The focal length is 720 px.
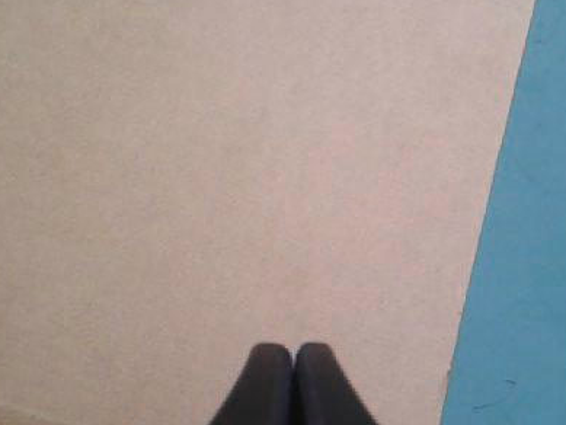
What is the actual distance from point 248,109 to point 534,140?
5.15 inches

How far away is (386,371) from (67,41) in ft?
0.659

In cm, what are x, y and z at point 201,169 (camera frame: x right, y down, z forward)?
(-3.6, -1.9, 31.3)

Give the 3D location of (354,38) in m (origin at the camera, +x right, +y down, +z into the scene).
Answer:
(0.033, -0.081, 0.334)

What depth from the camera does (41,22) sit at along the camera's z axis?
0.324 m

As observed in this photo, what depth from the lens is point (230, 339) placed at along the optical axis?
0.296m

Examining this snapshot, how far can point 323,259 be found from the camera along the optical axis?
30.7 cm

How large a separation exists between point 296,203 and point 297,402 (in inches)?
8.50

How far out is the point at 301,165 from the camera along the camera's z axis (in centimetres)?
31.7

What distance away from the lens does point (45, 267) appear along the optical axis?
29.8 centimetres

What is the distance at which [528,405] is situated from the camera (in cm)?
29.9

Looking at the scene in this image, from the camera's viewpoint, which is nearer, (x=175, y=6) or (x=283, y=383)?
(x=283, y=383)

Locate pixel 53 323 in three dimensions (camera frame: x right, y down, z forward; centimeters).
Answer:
(-9.3, 4.5, 29.3)

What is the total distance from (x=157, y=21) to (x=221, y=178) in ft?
0.264

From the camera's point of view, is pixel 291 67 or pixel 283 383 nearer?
pixel 283 383

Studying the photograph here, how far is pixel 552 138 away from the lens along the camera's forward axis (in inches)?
12.91

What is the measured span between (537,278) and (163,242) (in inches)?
6.36

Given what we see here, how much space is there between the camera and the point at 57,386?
0.287 m

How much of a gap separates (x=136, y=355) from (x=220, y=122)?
10.6 cm

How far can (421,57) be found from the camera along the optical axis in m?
0.333

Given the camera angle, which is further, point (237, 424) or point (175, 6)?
point (175, 6)
